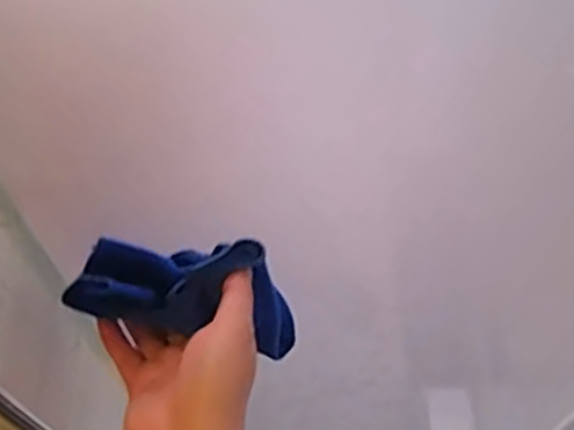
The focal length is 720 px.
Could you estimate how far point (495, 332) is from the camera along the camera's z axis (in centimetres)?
140.7

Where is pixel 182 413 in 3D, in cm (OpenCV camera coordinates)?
(-5.7, 10.9, 40.3)

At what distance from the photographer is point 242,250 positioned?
0.47 metres

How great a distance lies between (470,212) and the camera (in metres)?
1.47

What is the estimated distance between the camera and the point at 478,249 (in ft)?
4.77

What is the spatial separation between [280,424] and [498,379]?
479mm

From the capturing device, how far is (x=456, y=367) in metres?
1.44

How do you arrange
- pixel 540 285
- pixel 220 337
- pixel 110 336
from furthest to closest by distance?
pixel 540 285 > pixel 110 336 > pixel 220 337

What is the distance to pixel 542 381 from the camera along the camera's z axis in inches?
52.11

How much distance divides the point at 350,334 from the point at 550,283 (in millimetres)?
440

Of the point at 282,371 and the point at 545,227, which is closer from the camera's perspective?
the point at 545,227

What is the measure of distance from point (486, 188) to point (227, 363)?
1120mm

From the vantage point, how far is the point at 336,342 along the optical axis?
1569 millimetres

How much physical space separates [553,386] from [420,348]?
0.28 m

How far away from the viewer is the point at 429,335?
1.48 meters

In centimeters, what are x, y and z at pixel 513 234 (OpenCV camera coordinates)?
(45.3, 4.0, 141.7)

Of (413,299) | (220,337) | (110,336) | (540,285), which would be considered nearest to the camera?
(220,337)

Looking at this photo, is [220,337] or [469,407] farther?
[469,407]

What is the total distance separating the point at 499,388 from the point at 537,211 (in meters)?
0.35

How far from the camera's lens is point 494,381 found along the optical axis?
1381 millimetres

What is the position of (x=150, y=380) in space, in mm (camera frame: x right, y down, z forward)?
(-86, 105, 463)

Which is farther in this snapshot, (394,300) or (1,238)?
(394,300)

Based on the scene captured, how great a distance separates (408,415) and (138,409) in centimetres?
113.1
